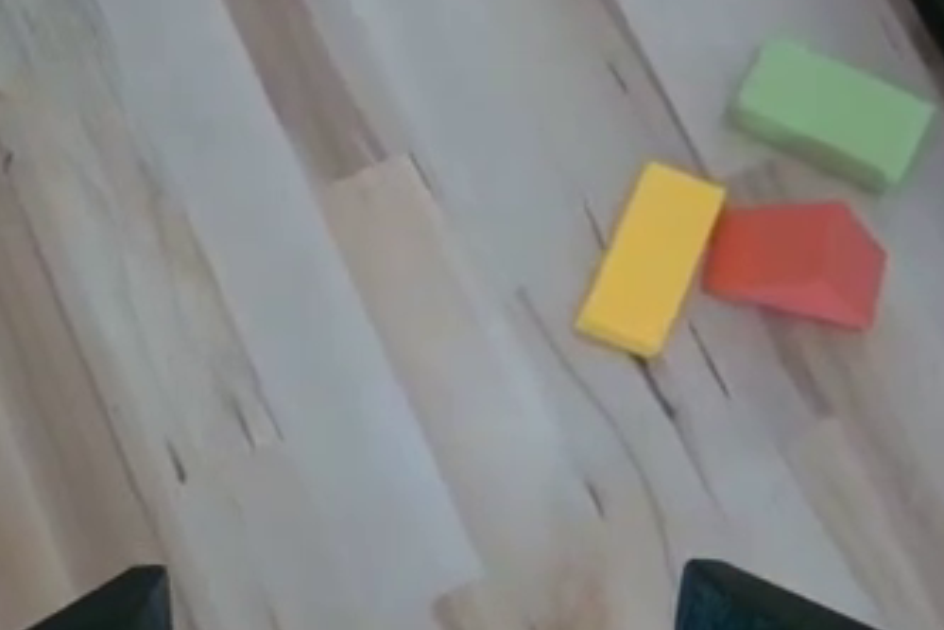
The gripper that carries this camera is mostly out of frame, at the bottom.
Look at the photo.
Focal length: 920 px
Can you confirm the jaws are lined up with the yellow block near (673, 211) to within 50 mm? no
Where is the green block near (817, 106) relative to my fingertips, in my own frame? Give it in millimeters. 152 mm right / 57 mm up / 238 mm forward
Are my finger tips less than 110 mm off from the red block near (798, 259)? no
